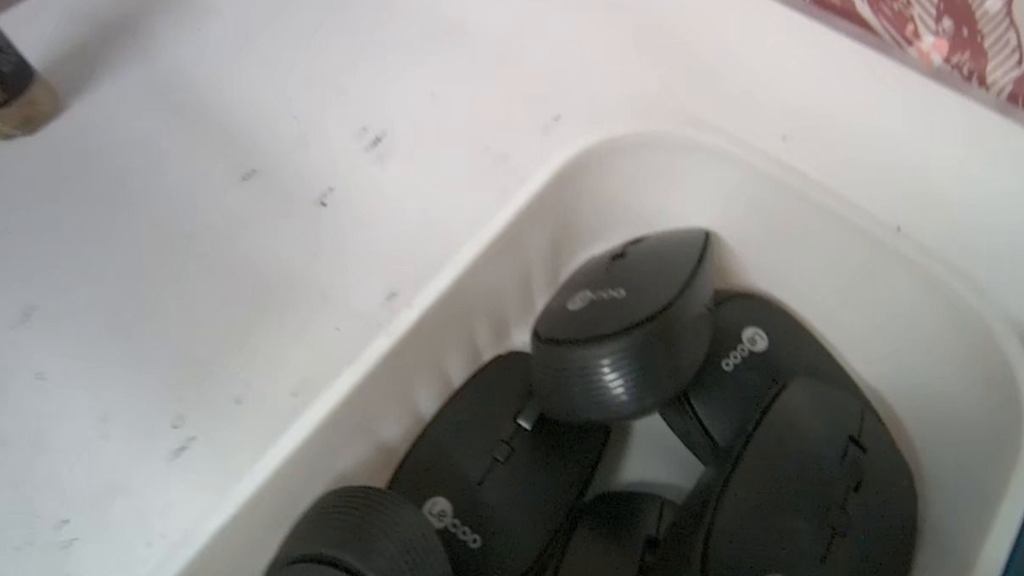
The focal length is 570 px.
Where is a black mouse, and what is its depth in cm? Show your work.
Location: (495, 471)
Endpoints: (424, 429), (557, 549)
Size in the image = sqrt((557 - 424)**2 + (549 - 429)**2) = 179 px
Actual size ~ 5.7 cm
Depth = focal length * actual size / size in the image = 570 * 5.7 / 179 = 18.2 cm
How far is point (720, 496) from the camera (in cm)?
15.6
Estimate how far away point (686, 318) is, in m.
0.17
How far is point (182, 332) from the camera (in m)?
0.24
